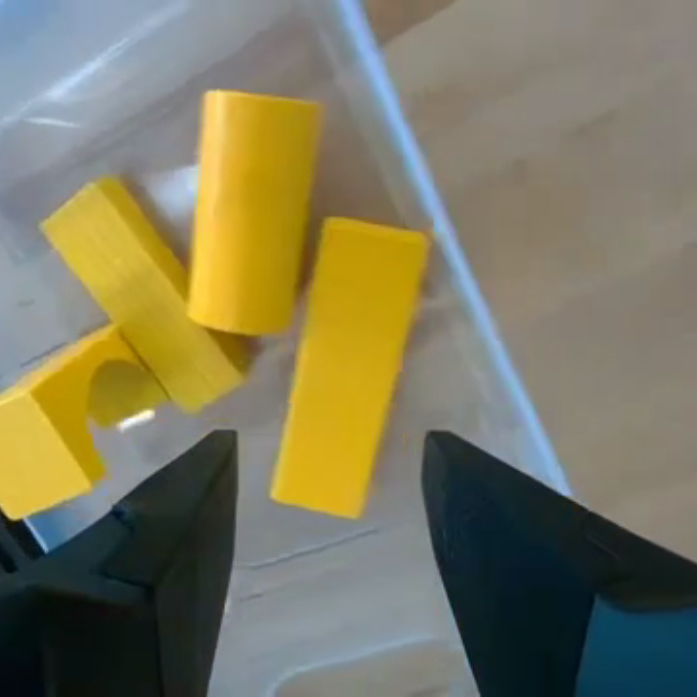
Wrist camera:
The smooth yellow cylinder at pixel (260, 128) won't move. To reach it, does the small yellow block at pixel (370, 254) go up or down in the image?
Answer:
up
Which side is the smooth yellow cylinder on compared to the small yellow block at pixel (370, 254) in the image, right or left?
Answer:
left
Does the small yellow block at pixel (370, 254) span more than 6 cm in width?
Answer:
no
Quick one: the smooth yellow cylinder narrower than 1.4 cm?
Answer:
no
